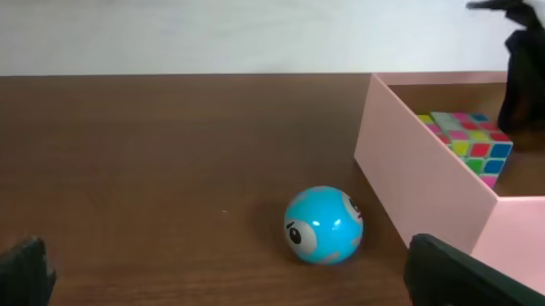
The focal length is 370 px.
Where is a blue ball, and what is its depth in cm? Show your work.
Location: (324, 222)
Endpoints: (284, 225), (362, 225)
Apparent size = 362 - 284 = 78 px
True size: about 5.6 cm
Depth = focal length * true size / apparent size = 370 * 5.6 / 78 = 26.6 cm
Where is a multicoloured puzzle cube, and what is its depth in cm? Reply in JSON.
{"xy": [473, 136], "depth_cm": 34.6}
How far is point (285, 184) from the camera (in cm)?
37.8
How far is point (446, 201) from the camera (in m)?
0.254
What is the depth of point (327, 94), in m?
0.556
